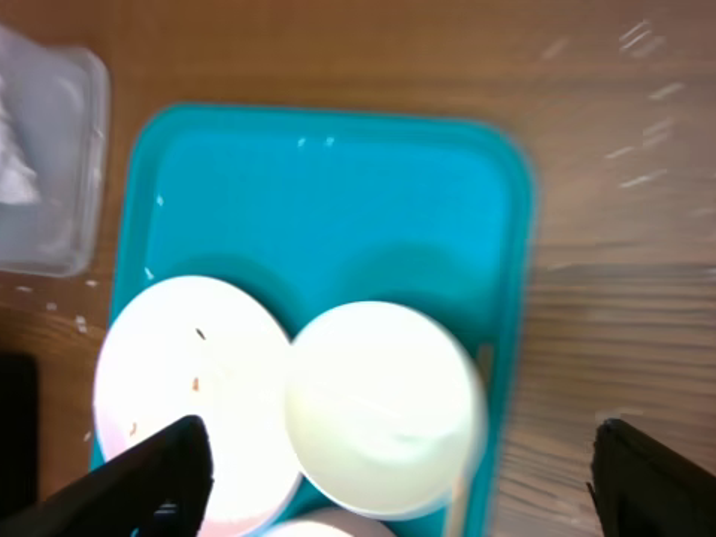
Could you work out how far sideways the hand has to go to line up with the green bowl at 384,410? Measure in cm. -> left by 1.1 centimetres
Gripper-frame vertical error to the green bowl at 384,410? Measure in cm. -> down by 13.0 centimetres
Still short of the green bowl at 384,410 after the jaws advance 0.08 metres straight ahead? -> yep
